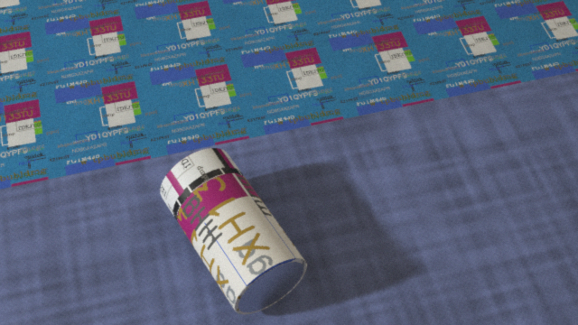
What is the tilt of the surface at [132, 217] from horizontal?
0 degrees
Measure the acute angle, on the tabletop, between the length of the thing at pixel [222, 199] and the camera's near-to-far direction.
34 degrees
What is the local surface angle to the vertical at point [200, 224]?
41 degrees
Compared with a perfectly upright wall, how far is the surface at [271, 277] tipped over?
0 degrees
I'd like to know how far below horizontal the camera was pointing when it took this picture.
55 degrees
